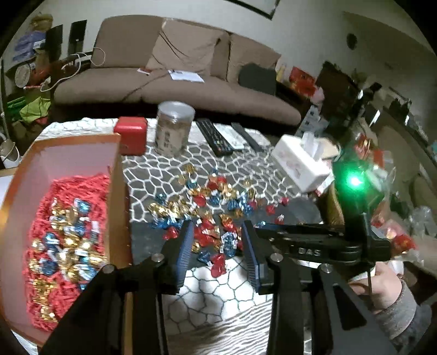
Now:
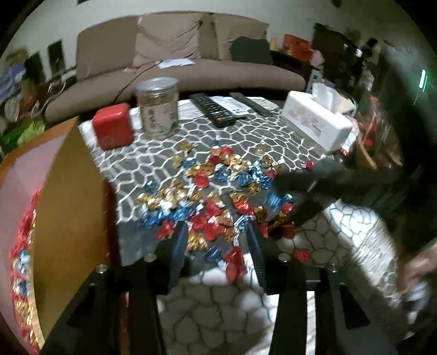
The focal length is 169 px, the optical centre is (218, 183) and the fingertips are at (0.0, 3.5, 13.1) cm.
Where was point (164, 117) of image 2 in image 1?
[177, 140]
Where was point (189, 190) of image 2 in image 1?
[191, 206]
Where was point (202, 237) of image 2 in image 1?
[197, 243]
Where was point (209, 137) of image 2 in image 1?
[209, 164]
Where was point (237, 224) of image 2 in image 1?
[223, 237]
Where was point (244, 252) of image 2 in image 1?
[226, 257]
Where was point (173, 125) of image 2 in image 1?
[182, 147]
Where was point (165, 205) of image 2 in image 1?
[172, 215]
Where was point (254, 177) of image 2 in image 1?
[240, 204]
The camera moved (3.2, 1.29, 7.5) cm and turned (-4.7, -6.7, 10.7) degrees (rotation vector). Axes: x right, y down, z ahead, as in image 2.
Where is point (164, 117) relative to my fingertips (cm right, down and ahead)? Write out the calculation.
In image 1: (177, 140)
Lens distortion: too large to triangulate
Depth by eye ≈ 28.8 cm
Right of the camera ≈ -10.1 cm
Down from the camera ≈ -12.4 cm
Offset = (right, down, depth) - fingertips = (-10.1, -12.4, 28.8) - (0.0, 3.5, 13.1) = (-10.1, -15.9, 15.7) cm
Is that point where the fingertips would close? no
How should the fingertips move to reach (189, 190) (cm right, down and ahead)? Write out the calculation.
In image 1: (191, 206)
Lens distortion: small
With the camera's turn undone = (191, 206) rotated by (4.7, 6.7, -10.7) degrees = (214, 195)
Parallax in x = 214 - 189 = 25 px
Pixels from centre = 214 - 218 = -4 px
Depth = (focal length * move right - pixels from centre * move ahead) / parallax = (169 * 3.2 - (-4) * 7.5) / 25 = (540.8 - (-30)) / 25 = 570.8 / 25 = 22.8 cm
Right of the camera = (x - centre x) * depth / focal length = (189 - 218) * 22.8 / 169 = -3.9 cm
Down from the camera = (y - centre y) * depth / focal length = (190 - 183) * 22.8 / 169 = 0.9 cm
Offset = (right, down, depth) - fingertips = (-3.9, 0.9, 22.8) - (0.0, 3.5, 13.1) = (-3.9, -2.6, 9.7) cm
Is that point where the fingertips would close? no
